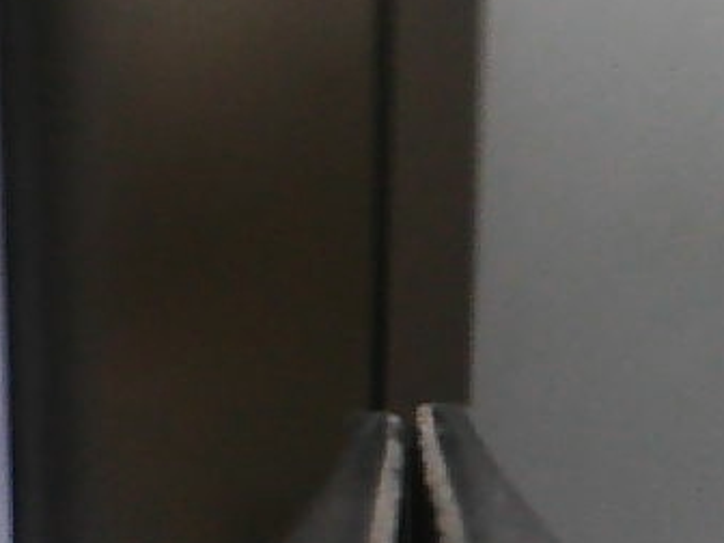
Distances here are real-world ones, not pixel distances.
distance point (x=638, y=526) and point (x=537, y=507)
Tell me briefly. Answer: Around 0.135 m.
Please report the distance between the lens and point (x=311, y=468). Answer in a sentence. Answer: Point (x=311, y=468) sits about 0.843 m away.
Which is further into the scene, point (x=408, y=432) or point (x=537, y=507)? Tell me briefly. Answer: Probably point (x=537, y=507).
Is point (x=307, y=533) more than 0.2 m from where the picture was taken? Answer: No.
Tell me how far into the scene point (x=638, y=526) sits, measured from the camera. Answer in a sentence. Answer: It's 0.887 m away.
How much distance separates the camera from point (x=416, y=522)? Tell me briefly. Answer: Around 0.099 m.
